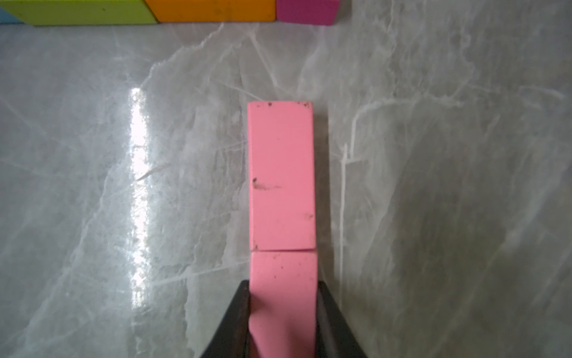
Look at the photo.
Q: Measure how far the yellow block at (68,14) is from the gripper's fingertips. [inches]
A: 6.1 inches
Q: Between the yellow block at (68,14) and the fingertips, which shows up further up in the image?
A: the yellow block at (68,14)
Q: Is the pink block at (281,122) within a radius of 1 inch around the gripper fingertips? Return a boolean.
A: false
